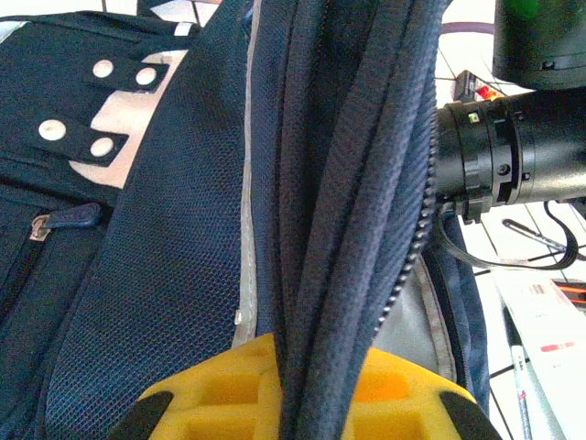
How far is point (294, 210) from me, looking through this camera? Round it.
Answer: I'd estimate 3 inches.
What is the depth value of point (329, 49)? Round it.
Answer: Approximately 3 inches.
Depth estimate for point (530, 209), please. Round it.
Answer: The camera is 20 inches from point (530, 209).
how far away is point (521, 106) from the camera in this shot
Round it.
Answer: Around 7 inches.
